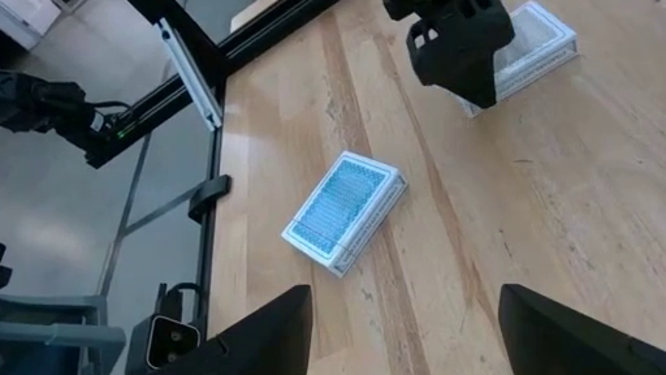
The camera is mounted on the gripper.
> What is the full left/right, up/down, forward/back move of the jaws toward the deck at <539, 44>? In meters, please.
right: 0.118, up: 0.075 and forward: 0.242
